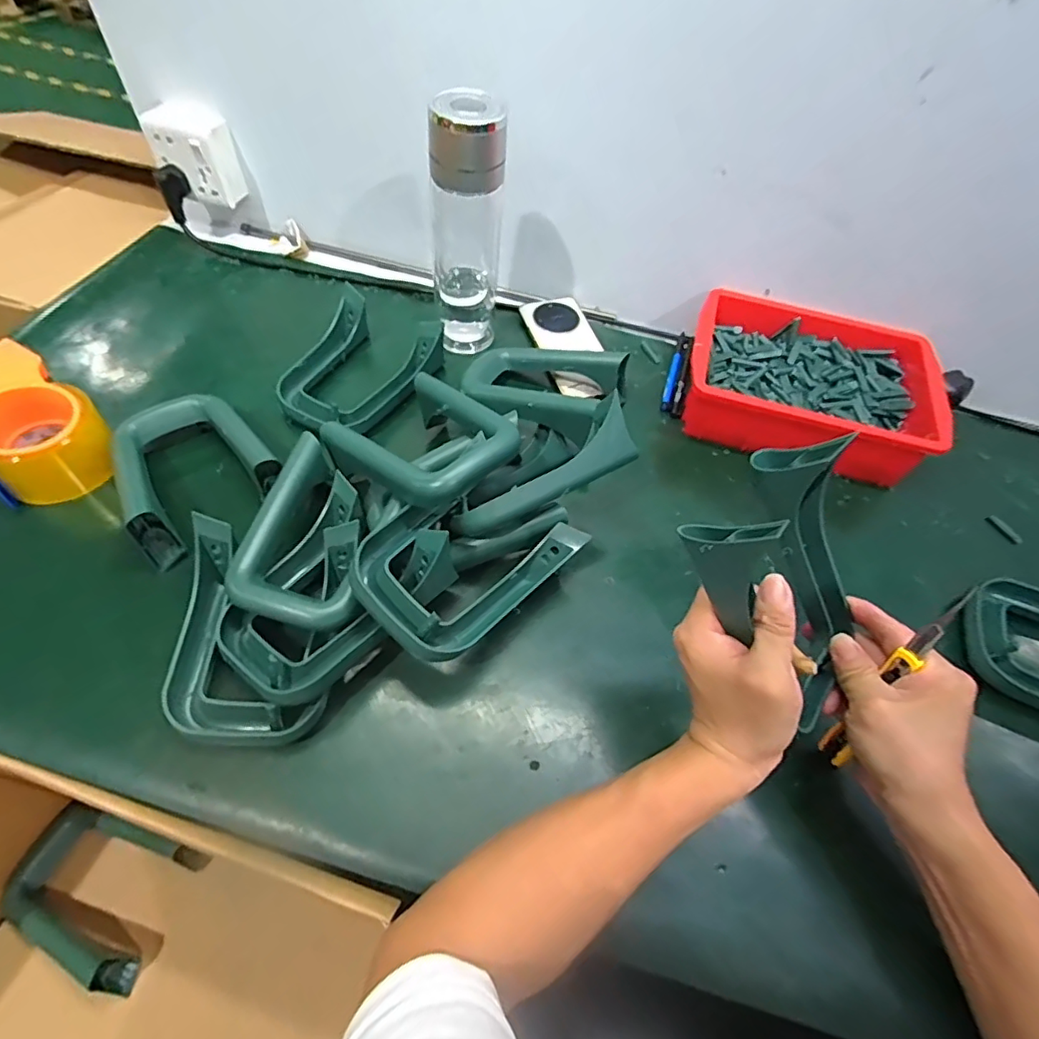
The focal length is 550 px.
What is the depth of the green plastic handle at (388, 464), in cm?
48.1
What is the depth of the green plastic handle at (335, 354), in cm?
58.8
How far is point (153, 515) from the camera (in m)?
0.469
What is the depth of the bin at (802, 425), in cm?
60.1
